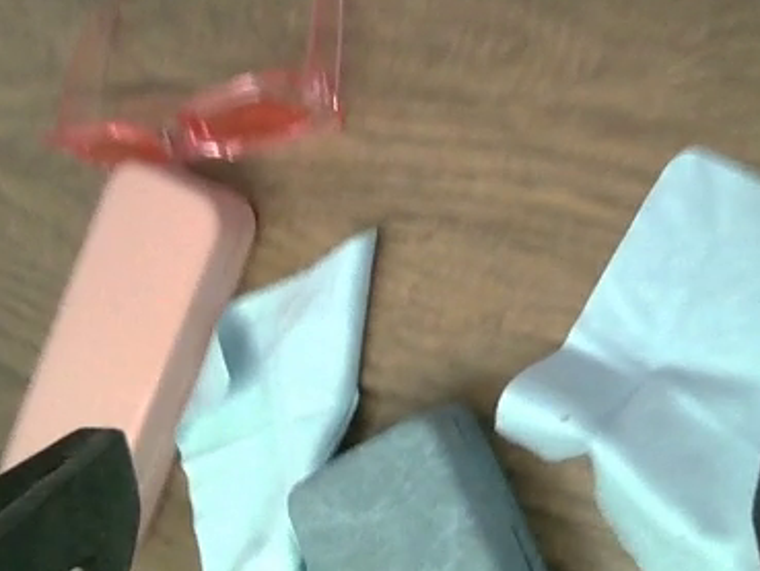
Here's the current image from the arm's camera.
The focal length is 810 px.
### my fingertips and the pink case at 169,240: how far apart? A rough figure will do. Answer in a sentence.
Distance is 256 millimeters.

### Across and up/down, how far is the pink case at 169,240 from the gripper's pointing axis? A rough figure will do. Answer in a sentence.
You'd move 111 millimeters left and 86 millimeters down.

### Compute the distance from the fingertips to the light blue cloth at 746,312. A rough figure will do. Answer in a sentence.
It measures 182 millimeters.

